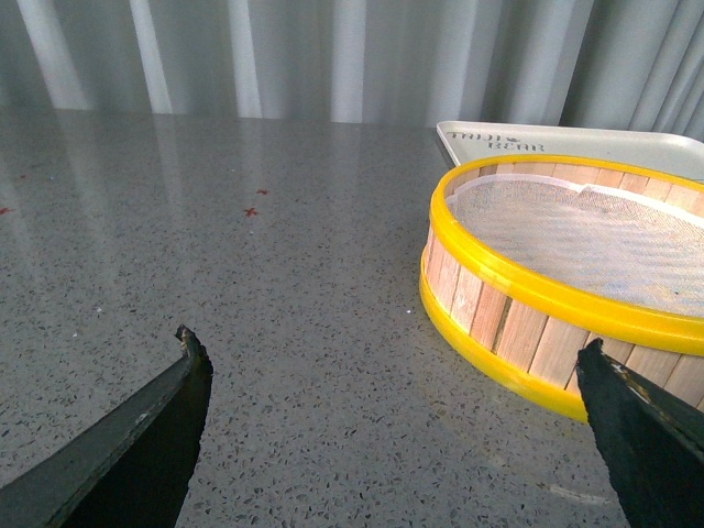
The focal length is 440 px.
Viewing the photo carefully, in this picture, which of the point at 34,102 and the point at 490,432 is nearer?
the point at 490,432

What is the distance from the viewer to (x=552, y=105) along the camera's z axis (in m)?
0.677

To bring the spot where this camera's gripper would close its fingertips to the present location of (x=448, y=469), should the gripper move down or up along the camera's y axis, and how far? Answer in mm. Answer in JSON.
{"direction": "down", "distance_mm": 65}

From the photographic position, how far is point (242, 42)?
2.044 ft

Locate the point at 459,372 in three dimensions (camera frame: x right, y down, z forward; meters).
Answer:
(0.058, 0.055, 0.238)

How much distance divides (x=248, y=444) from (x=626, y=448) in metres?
0.155

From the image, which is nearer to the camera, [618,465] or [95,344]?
[618,465]

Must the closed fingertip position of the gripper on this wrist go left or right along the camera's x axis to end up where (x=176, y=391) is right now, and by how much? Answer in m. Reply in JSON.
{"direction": "left", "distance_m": 0.041}

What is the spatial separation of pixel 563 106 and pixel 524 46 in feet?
0.429

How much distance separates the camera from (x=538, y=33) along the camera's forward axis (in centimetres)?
62.8

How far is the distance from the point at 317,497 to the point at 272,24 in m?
0.633

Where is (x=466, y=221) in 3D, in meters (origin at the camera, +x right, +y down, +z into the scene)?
(0.084, -0.036, 0.319)

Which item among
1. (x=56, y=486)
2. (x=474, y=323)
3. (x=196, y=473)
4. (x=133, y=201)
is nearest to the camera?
(x=56, y=486)

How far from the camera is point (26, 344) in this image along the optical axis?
242mm

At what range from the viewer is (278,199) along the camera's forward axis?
0.424 metres

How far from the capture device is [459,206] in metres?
0.321

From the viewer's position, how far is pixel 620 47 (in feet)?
2.061

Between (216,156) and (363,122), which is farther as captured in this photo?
(363,122)

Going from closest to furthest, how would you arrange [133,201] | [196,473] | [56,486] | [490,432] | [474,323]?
[56,486] → [196,473] → [490,432] → [474,323] → [133,201]

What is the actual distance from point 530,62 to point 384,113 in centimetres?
23.0

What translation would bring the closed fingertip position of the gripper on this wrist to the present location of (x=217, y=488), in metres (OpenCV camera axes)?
(-0.064, 0.067, 0.075)

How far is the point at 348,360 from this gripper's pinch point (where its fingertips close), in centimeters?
14.4

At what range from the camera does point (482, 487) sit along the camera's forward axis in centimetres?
18.3

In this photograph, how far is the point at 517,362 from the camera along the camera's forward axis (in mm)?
221

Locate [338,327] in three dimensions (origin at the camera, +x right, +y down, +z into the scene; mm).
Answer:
(-8, 34, 266)

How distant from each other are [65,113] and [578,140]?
78.6 centimetres

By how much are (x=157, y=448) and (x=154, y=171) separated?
46.1 centimetres
